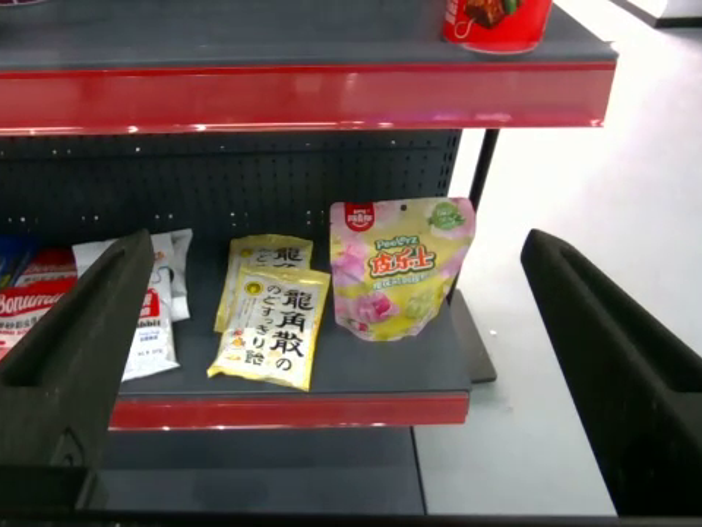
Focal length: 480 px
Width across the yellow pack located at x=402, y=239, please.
16.2 centimetres
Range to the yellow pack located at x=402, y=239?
57.3 centimetres
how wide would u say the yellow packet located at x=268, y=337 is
11.9 centimetres
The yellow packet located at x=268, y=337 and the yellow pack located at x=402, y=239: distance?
22.0 centimetres
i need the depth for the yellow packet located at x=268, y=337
64.3 centimetres
